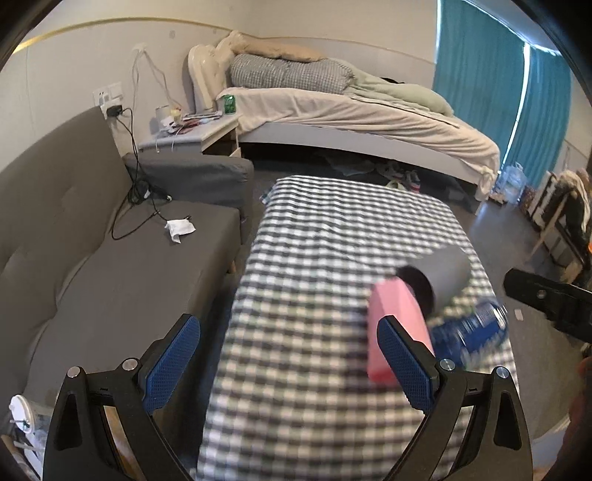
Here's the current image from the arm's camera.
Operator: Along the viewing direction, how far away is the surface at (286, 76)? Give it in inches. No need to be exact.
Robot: approx. 45 inches
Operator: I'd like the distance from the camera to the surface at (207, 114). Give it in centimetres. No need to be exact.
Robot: approx. 105 centimetres
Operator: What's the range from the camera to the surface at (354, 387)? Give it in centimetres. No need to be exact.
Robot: approx. 19 centimetres
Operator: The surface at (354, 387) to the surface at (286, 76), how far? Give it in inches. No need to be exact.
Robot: approx. 62 inches
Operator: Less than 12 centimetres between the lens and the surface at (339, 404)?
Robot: no
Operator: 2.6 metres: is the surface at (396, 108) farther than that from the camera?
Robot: no
